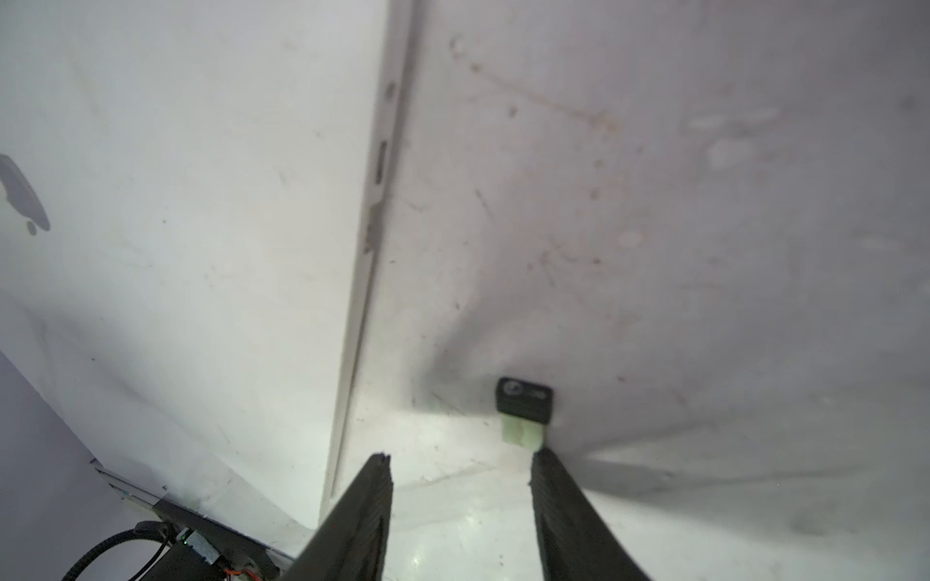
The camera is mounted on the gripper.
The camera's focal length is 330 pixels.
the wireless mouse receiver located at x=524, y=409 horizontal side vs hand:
right
